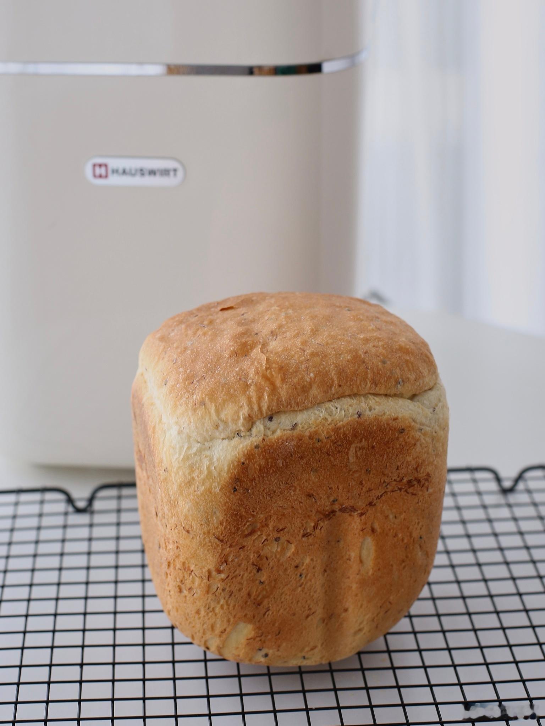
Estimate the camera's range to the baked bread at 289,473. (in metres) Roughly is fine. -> 0.50
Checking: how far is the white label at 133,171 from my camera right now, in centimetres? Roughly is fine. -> 64
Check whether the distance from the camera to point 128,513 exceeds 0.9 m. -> nope
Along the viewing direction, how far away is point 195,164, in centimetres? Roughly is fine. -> 64
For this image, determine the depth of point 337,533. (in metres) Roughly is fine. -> 0.52
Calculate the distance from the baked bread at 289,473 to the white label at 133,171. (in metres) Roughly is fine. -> 0.22
